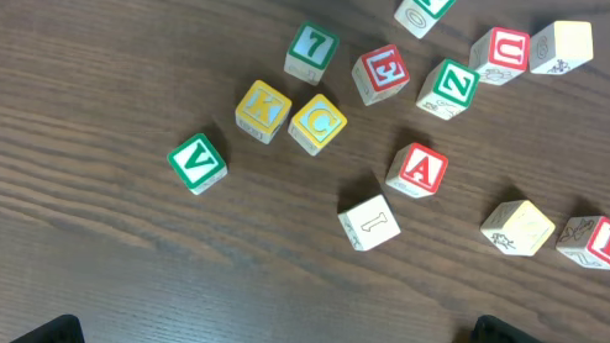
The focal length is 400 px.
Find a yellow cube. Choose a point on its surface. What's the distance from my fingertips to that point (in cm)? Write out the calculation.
Where the fingertips would meet: at (269, 340), depth ≈ 9.5 cm
Yellow cube: at (317, 122), depth ≈ 28.3 cm
Forward = object depth - fingertip depth = 28.3 - 9.5 = 18.8 cm
Right of the fingertips ≈ 3.2 cm
Down from the fingertips ≈ -8.7 cm
Total distance = √(forward² + right² + down²) = √(18.8² + 3.2² + (-8.7)²) = 21.0 cm
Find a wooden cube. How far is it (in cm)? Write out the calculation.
Position in the image: (519, 228)
Edge pixels: (499, 248), (536, 208)
Size in pixels = √((536 - 499)² + (248 - 208)²) = 54 px
Actual size ≈ 3.9 cm
Distance = focal length × actual size / size in pixels = 400 × 3.9 / 54 = 28.9 cm
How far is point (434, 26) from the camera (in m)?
0.330
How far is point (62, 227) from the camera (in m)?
0.293
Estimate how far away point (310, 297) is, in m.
0.299
